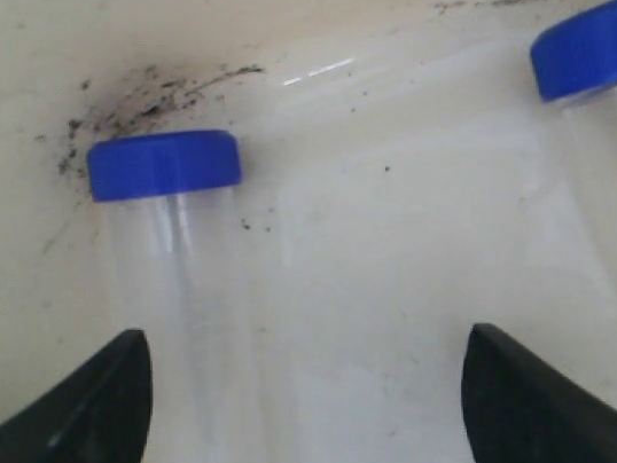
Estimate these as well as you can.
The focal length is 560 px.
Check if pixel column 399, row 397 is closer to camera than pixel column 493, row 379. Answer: No
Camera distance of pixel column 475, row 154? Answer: 12.7 cm
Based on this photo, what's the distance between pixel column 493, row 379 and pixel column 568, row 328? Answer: 3.5 cm
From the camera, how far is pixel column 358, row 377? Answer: 13.8 cm
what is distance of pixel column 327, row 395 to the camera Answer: 14.0 cm
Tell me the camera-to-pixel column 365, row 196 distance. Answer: 13.3 cm
